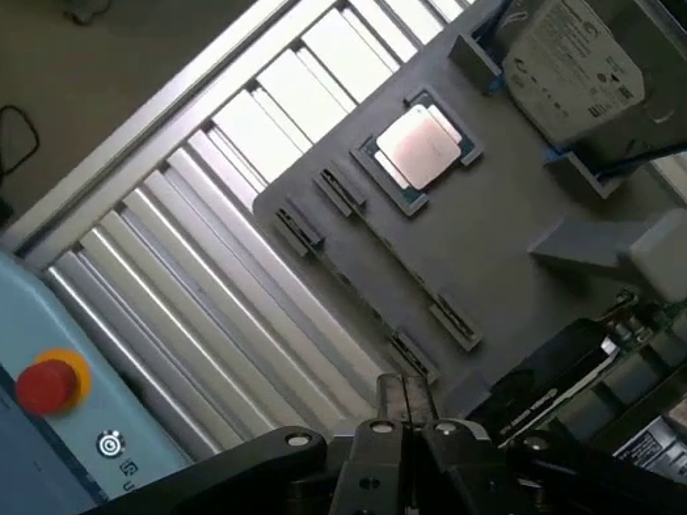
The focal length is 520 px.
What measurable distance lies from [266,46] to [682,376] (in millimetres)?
343

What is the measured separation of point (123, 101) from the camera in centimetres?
115.9

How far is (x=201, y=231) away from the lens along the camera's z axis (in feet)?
1.141

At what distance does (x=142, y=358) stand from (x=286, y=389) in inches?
3.95

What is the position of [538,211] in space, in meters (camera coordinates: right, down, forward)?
(0.125, -0.029, 0.326)

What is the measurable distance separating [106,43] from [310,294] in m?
1.081

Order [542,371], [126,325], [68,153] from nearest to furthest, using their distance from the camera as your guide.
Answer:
[542,371] < [126,325] < [68,153]

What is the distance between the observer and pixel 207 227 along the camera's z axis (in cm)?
34.7

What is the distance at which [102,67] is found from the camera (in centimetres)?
115.7

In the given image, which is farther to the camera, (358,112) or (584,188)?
(358,112)

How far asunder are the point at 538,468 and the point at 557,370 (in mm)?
182

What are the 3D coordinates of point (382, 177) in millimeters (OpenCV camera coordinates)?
(24, -50, 319)

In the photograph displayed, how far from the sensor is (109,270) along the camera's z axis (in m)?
0.352

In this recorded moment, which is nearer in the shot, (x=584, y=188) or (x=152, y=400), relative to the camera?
(x=584, y=188)

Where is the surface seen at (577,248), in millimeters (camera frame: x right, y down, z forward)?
(123, -5, 266)

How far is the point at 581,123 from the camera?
272 mm

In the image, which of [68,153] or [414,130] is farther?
[68,153]

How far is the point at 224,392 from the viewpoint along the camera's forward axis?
35.1cm

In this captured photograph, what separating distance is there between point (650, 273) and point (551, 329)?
14.5 cm

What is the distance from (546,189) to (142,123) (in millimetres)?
267

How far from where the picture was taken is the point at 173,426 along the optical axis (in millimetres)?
353

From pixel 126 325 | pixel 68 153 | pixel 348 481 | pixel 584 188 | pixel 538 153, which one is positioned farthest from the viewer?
pixel 68 153

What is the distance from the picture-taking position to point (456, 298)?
1.087 ft
